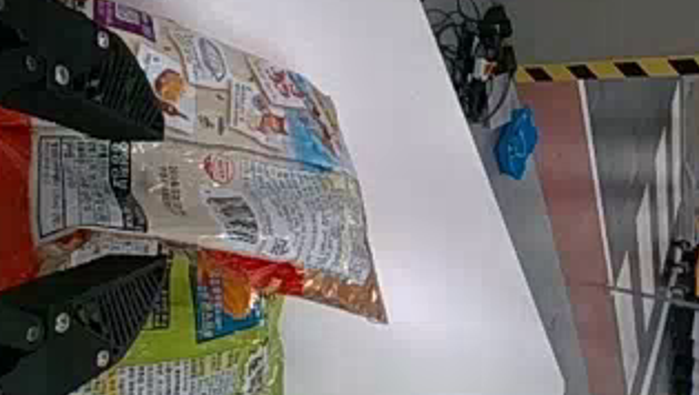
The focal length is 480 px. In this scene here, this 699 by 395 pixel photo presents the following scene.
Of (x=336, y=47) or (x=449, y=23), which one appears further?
(x=449, y=23)

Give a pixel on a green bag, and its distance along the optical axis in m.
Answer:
(231, 369), 0.308 m

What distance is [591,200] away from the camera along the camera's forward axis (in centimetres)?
377.5

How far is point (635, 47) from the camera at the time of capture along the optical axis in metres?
1.98

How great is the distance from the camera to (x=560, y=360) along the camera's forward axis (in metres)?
3.62

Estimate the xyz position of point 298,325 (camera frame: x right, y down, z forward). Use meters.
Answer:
(-0.043, 0.107, 0.402)

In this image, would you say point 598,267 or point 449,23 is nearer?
point 449,23

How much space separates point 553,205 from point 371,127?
2946 mm

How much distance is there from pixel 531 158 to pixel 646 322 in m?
5.08

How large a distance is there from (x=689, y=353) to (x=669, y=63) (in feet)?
28.66

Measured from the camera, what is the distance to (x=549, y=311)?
330.5 cm

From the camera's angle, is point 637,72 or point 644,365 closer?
point 637,72

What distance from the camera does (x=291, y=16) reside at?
358mm

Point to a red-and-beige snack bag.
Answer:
(265, 198)

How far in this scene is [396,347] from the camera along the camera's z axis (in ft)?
1.72

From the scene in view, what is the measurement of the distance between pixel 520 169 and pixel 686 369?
8.86 m

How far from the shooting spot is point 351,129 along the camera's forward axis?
1.405 ft

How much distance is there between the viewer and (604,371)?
16.093 feet

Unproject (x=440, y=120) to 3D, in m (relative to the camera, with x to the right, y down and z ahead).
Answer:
(0.099, -0.085, 0.538)
